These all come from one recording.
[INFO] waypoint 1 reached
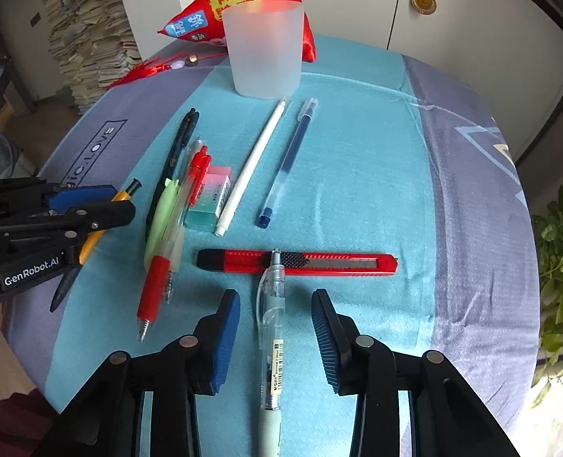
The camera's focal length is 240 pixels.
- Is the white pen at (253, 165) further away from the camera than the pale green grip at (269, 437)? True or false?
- True.
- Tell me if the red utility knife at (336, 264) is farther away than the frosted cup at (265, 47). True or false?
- False.
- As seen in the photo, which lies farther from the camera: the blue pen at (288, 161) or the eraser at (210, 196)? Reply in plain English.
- Comparing the blue pen at (288, 161) with the eraser at (210, 196), the object at greater depth is the blue pen.
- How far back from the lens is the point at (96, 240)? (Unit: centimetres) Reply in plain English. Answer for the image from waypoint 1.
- The point at (96, 240) appears at a camera distance of 14.1 cm.
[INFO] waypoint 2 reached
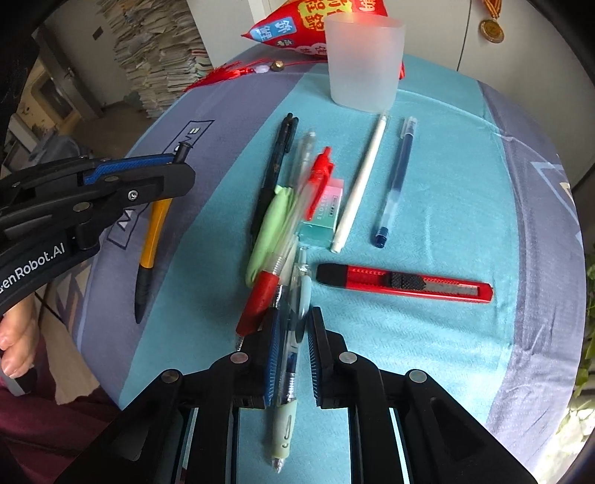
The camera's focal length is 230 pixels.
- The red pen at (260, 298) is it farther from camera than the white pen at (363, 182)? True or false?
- False.
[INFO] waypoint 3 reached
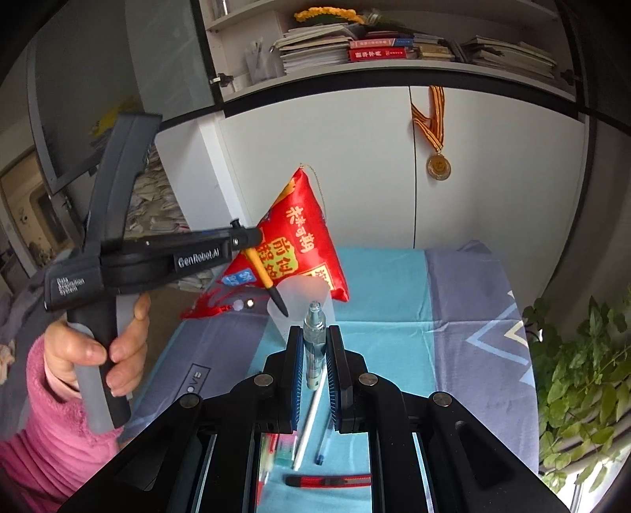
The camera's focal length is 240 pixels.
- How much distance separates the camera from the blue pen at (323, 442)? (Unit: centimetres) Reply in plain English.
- The range from the camera to the blue pen at (323, 442) is 22.3 cm.
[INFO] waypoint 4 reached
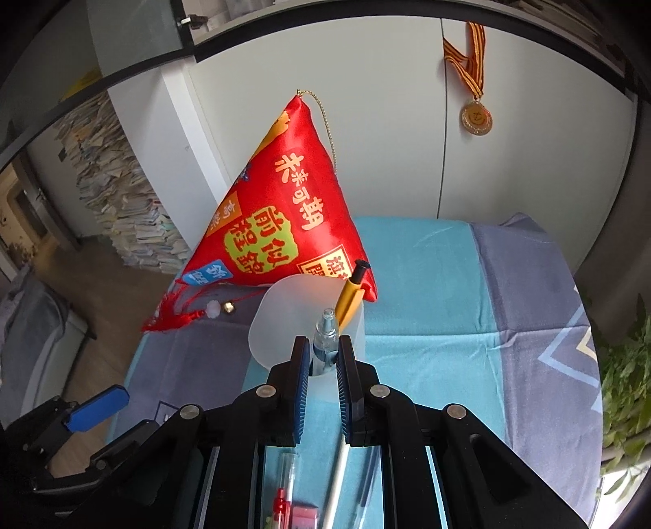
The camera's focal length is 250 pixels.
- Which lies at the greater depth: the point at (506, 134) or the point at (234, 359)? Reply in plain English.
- Of the point at (506, 134) and the point at (234, 359), the one farther from the camera is the point at (506, 134).
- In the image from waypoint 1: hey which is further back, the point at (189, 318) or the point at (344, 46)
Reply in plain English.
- As for the point at (189, 318) and the point at (344, 46), the farther away is the point at (344, 46).
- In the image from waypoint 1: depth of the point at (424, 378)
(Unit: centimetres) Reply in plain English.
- Seen from the camera, the point at (424, 378) lies at a depth of 5.8 cm.
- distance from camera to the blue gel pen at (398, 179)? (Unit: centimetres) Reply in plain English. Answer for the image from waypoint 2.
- The distance from the camera to the blue gel pen at (398, 179) is 14.9 cm.
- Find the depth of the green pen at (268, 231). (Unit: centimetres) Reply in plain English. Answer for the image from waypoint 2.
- Relative to the camera, the green pen at (268, 231) sits at a depth of 13.4 cm.
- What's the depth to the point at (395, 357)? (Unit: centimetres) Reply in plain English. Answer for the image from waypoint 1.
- The depth at the point at (395, 357) is 7.1 cm.
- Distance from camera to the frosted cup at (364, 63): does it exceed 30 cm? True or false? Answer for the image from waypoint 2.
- False.
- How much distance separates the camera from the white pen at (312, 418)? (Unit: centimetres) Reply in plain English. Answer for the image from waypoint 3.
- The white pen at (312, 418) has a depth from the camera of 24.5 cm.
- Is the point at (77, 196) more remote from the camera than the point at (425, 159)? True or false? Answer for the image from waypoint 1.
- False.
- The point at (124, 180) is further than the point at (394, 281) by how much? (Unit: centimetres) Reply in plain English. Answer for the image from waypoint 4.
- The extra depth of the point at (124, 180) over the point at (394, 281) is 43.9 cm.
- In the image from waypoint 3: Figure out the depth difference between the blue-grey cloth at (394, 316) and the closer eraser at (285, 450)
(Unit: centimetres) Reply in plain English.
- The distance from the camera to the blue-grey cloth at (394, 316) exceeds that to the eraser at (285, 450) by 12.5 cm.
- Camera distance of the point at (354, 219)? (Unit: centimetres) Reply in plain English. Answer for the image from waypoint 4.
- Along the camera's viewing axis, the point at (354, 219) is 35.2 cm out.
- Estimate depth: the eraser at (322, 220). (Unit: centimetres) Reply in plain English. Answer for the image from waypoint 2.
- Measured from the camera, the eraser at (322, 220) is 13.6 cm away.
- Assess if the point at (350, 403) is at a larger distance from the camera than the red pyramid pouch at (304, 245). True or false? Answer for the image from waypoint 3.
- False.
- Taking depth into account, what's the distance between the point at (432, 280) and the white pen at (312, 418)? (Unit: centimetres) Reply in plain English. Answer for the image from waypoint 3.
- The distance of the point at (432, 280) from the white pen at (312, 418) is about 28.5 cm.
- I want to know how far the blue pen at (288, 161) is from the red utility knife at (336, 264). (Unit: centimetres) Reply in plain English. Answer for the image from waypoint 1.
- The estimated distance from the red utility knife at (336, 264) to the blue pen at (288, 161) is 8.4 cm.
